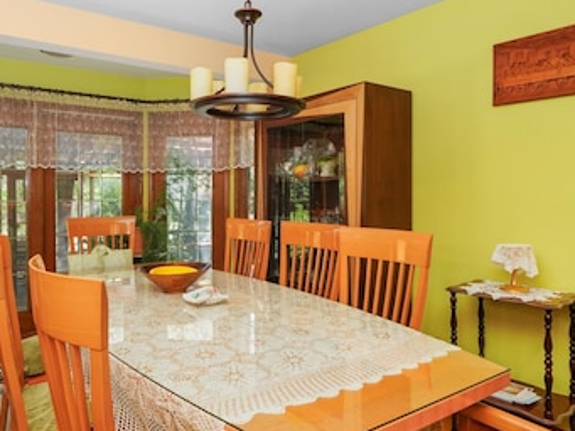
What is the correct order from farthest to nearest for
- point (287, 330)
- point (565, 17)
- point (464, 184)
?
point (464, 184) → point (565, 17) → point (287, 330)

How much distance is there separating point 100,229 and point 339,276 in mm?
1649

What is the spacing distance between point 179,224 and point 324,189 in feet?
6.07

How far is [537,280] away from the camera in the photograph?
248 centimetres

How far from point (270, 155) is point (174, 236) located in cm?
155

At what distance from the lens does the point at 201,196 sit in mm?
4411

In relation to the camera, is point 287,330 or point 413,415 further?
point 287,330

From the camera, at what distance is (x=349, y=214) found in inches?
109

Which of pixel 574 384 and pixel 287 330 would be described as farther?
pixel 574 384

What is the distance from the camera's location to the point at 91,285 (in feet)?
2.67

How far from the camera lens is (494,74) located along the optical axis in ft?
8.37

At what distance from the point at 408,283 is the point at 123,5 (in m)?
2.20

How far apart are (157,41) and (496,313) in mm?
2609

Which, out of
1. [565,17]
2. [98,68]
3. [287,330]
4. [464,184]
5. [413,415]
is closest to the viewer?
[413,415]

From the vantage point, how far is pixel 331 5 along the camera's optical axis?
9.05ft

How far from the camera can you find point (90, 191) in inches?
163

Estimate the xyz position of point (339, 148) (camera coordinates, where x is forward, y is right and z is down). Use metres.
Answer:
(2.89, 0.31, -0.41)

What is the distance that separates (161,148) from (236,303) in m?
2.80

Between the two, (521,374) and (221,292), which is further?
(521,374)

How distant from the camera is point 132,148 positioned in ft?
14.0

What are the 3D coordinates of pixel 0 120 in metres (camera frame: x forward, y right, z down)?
(3.55, -2.30, -0.76)

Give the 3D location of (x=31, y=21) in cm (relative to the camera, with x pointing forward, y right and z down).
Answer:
(249, -145, -110)

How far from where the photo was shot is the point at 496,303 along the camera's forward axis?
263cm
